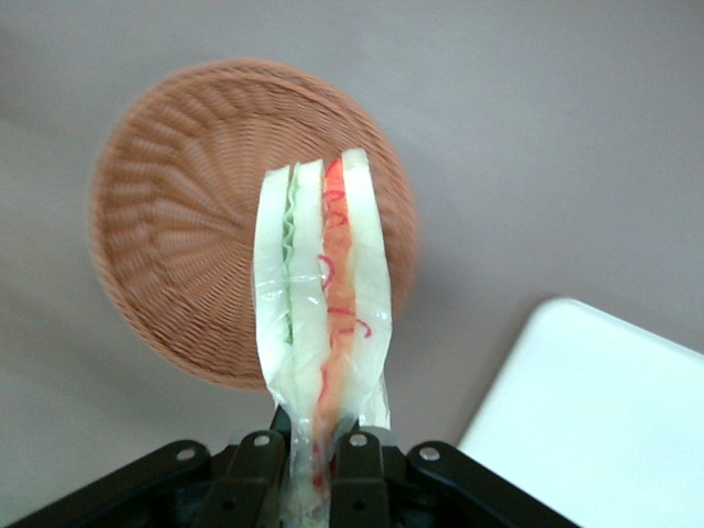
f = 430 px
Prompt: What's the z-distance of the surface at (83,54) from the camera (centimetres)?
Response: 39.9 centimetres

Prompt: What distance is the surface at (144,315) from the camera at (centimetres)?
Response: 40.7 centimetres

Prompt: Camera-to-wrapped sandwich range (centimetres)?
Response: 14.1 centimetres

